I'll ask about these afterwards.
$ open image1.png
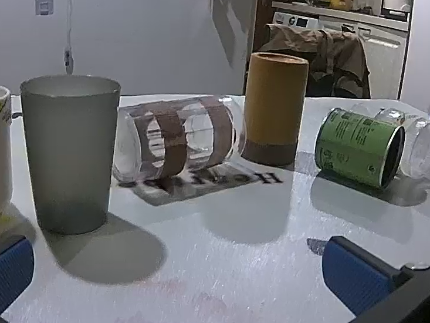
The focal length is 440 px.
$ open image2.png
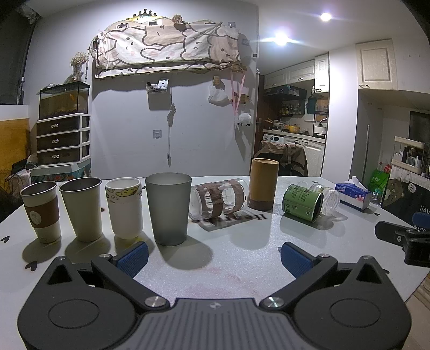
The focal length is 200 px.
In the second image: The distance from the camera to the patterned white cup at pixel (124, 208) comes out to 304 mm.
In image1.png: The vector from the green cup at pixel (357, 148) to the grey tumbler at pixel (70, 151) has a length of 293 mm.
